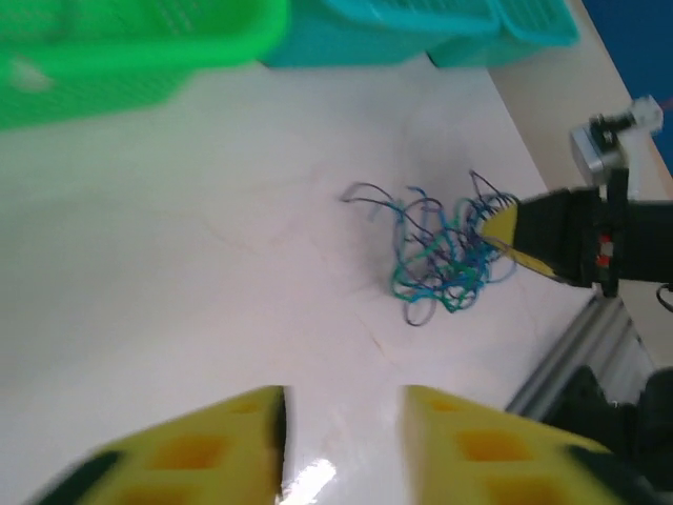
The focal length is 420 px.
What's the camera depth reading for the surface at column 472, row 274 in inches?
14.4 inches.
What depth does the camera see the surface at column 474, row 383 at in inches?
14.5 inches.
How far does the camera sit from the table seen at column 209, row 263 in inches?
10.0 inches.
